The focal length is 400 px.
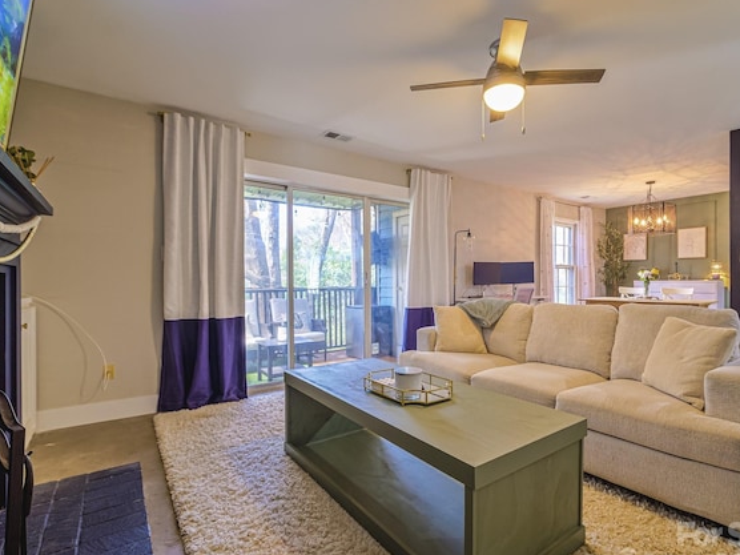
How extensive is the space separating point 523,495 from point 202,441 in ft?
6.77

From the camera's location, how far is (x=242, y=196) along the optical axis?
357cm

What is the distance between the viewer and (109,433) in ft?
9.29

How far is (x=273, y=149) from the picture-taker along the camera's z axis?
3867 mm

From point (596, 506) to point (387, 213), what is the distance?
3.70 meters

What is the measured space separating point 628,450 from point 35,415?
3.66 m

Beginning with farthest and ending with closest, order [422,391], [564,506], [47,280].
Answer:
[47,280] → [422,391] → [564,506]

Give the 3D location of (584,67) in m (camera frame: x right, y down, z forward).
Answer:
(1.41, -1.38, 2.54)

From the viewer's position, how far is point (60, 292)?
297 centimetres

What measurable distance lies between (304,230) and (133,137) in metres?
1.63

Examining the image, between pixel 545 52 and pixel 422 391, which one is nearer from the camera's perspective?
pixel 422 391

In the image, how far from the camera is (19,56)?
1.69m

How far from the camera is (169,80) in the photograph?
9.24ft

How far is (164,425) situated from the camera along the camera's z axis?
113 inches

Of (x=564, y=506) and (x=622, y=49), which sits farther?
(x=622, y=49)

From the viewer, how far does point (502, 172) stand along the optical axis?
17.0 feet

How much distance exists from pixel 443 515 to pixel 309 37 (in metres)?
2.51

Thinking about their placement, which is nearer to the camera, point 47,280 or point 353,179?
point 47,280

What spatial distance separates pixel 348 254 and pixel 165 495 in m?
2.96

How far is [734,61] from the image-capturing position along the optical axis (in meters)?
2.43

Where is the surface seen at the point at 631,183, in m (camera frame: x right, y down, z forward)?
(3.79, -1.37, 5.56)

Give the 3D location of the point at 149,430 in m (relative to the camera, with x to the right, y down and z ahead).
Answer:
(-1.55, 1.08, 2.87)

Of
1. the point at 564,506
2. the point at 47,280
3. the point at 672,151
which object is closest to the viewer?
the point at 564,506
